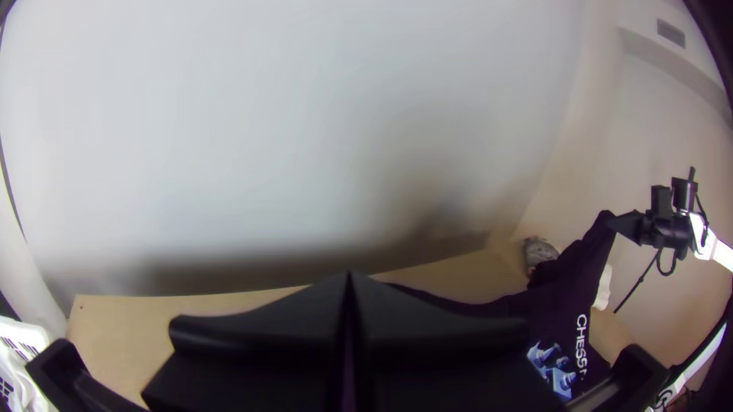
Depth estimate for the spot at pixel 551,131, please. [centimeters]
78.2 centimeters
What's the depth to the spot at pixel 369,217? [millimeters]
660 millimeters
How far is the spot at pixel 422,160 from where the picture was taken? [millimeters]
619 millimeters
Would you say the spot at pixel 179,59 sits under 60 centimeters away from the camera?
Yes
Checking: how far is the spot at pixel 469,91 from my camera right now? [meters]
0.545 meters
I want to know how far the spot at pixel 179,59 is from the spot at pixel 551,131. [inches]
46.8 inches
